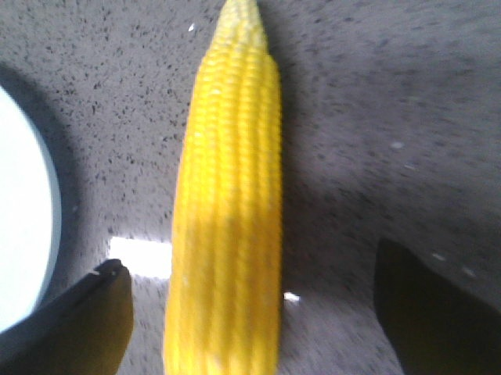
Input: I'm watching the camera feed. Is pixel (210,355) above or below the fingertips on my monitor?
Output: Below
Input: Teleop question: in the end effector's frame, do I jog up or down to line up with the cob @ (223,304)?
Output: Down
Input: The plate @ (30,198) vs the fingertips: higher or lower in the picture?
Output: Higher
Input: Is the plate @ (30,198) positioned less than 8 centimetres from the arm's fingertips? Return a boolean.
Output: False
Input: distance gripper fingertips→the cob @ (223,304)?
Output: Approximately 4.1 centimetres
